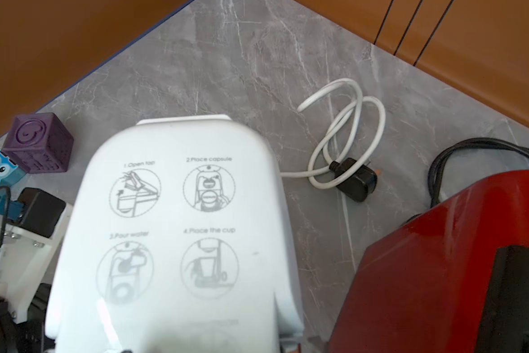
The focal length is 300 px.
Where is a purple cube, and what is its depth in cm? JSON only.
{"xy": [37, 144], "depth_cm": 38.1}
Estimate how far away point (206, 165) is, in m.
0.13
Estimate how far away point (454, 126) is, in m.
0.42
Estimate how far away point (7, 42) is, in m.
0.44
